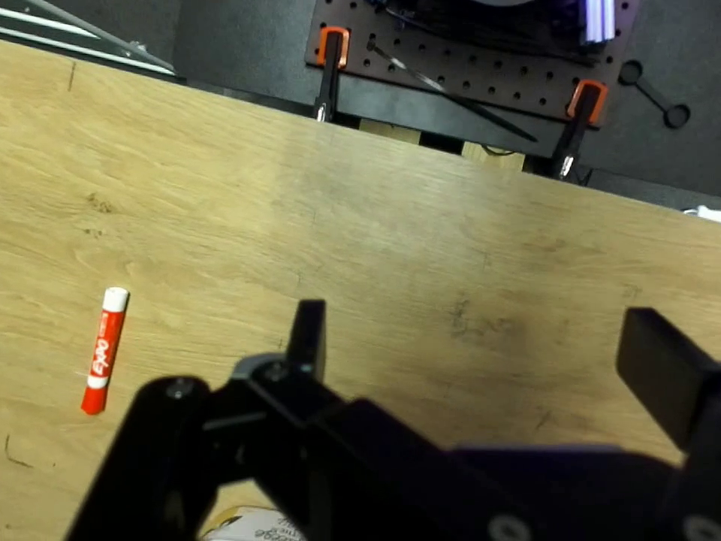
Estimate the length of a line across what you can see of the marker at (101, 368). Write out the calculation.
True size ≈ 12.7 cm
Edge pixels: (92, 414), (118, 287)
Apparent size = √((118 − 92)² + (414 − 287)²) = 130 px
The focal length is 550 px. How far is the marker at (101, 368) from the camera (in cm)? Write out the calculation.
Depth = focal length × true size ÷ apparent size = 550 × 12.7 ÷ 130 = 53.7 cm
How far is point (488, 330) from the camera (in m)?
0.48
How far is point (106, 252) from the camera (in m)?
0.50
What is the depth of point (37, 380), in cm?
52.3
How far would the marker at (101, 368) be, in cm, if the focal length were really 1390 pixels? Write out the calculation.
Depth = focal length × true size ÷ apparent size = 1390 × 12.7 ÷ 130 = 135.8 cm
